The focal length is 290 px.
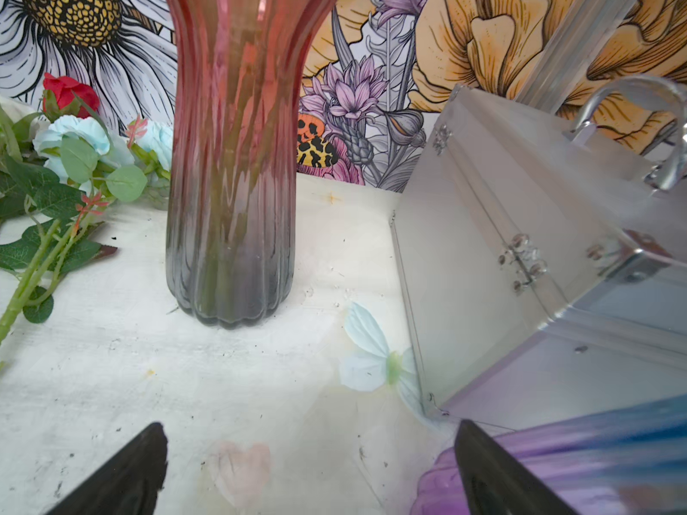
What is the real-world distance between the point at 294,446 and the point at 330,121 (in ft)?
1.26

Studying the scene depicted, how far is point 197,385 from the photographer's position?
0.19m

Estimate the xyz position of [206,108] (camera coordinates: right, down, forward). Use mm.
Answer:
(-66, -66, 133)

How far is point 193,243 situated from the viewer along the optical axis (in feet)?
0.57

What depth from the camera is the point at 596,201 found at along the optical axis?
0.16m

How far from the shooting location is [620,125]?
353mm

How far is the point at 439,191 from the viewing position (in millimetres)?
290

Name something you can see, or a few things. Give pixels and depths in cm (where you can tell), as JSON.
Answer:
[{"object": "pink-grey ribbed vase", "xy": [231, 200], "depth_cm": 15.8}, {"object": "silver case", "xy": [506, 267], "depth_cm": 18.5}, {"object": "blue-purple vase", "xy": [573, 459]}]

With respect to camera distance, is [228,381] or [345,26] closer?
[228,381]

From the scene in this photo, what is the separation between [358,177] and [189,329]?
1.179 feet

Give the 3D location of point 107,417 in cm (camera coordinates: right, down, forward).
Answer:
(-14.8, 9.3, 16.0)

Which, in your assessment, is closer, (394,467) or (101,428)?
(101,428)

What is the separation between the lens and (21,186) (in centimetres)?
19.9

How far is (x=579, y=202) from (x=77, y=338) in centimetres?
31.8

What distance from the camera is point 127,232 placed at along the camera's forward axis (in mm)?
261

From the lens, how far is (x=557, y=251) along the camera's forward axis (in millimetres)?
156

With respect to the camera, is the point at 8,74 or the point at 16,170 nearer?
the point at 16,170

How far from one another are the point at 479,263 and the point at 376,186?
1.064 ft
